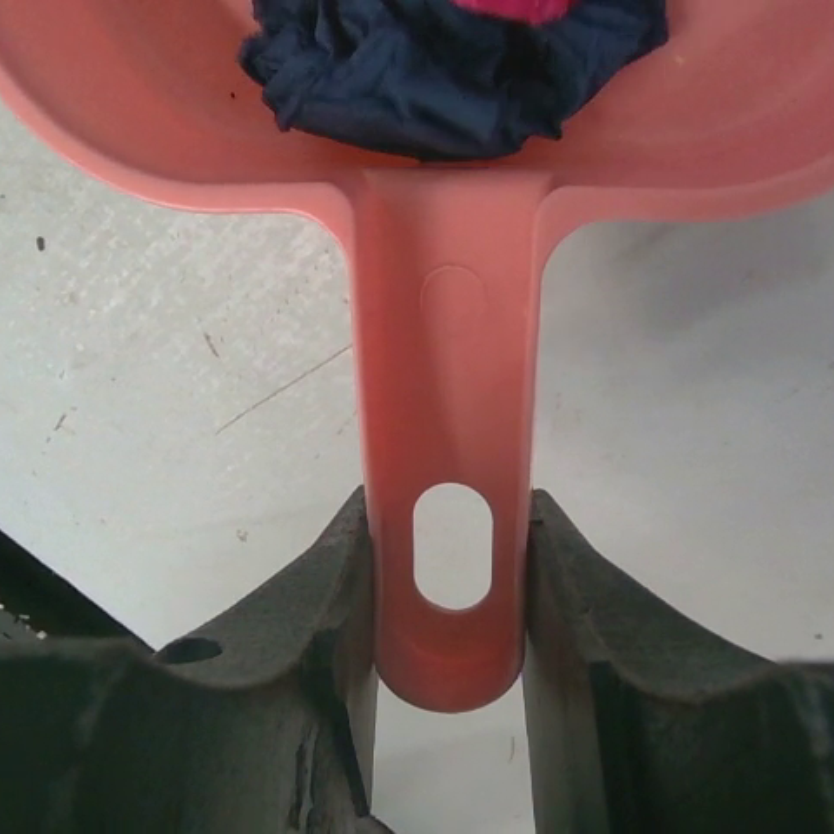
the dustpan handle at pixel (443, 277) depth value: 99 mm
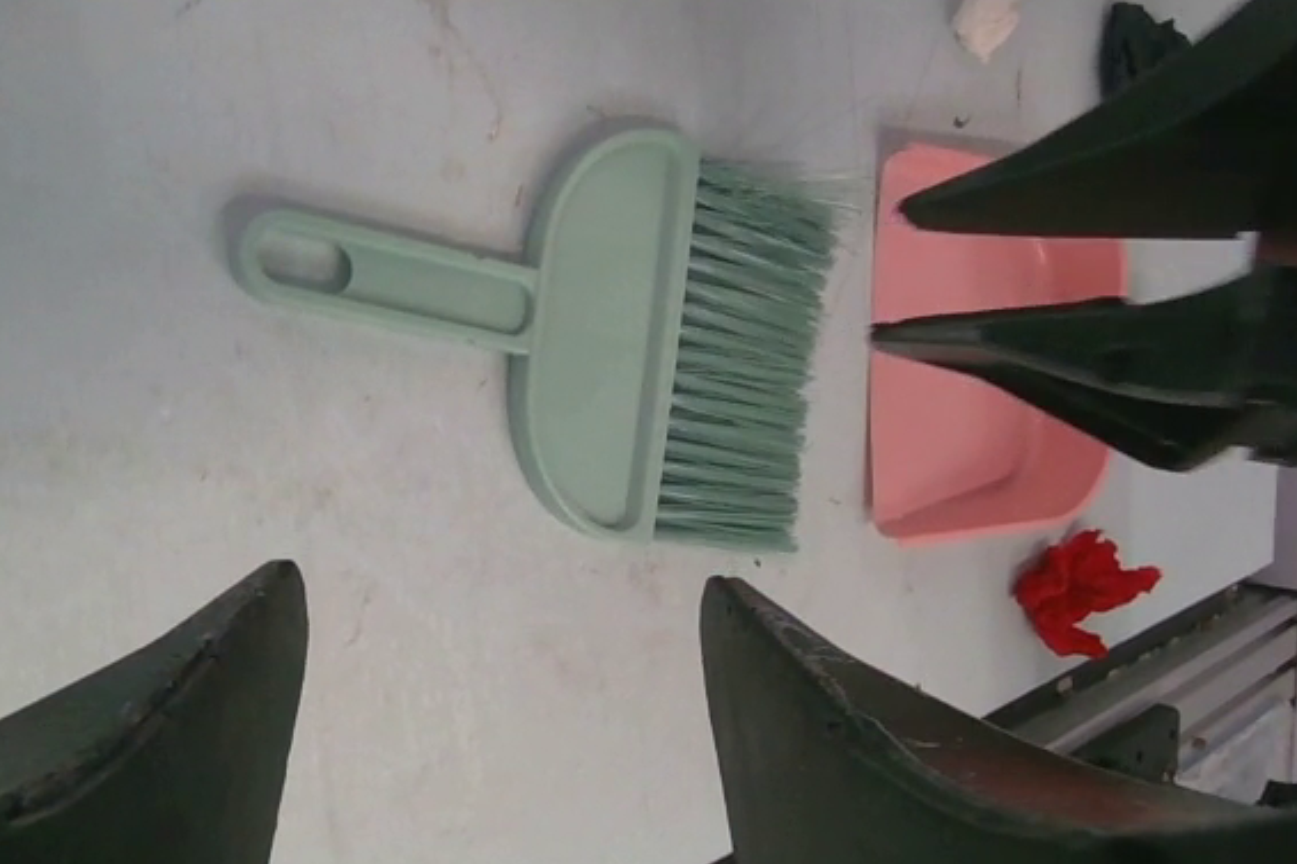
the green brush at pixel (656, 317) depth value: 296 mm
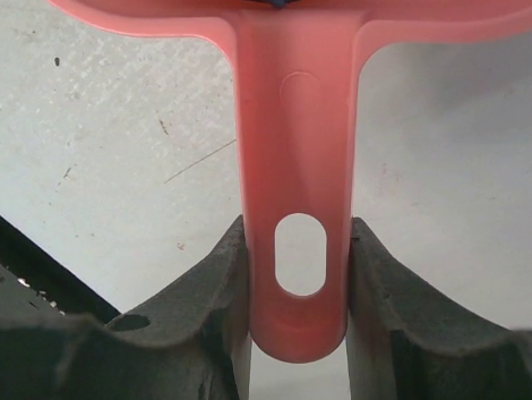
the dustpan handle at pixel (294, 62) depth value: 98 mm
